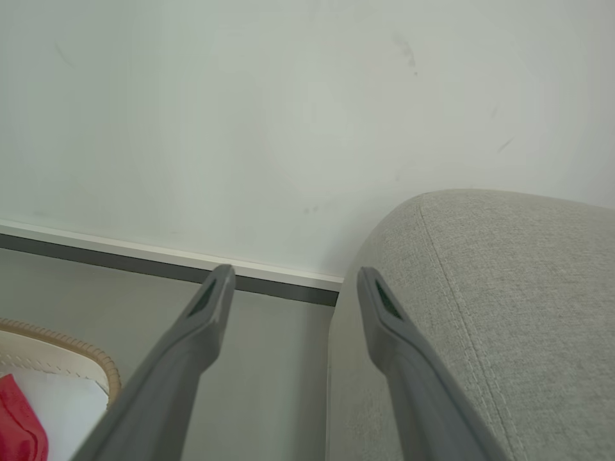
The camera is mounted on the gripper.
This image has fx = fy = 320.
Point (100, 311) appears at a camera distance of 0.502 metres.
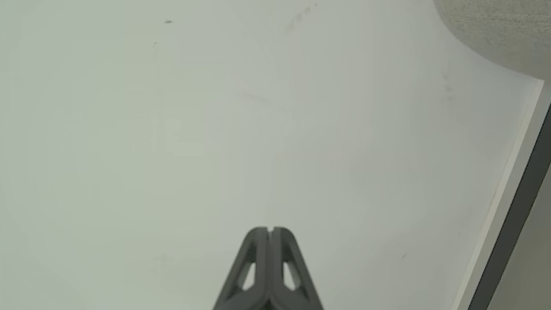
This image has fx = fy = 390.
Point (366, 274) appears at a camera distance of 0.662 metres.
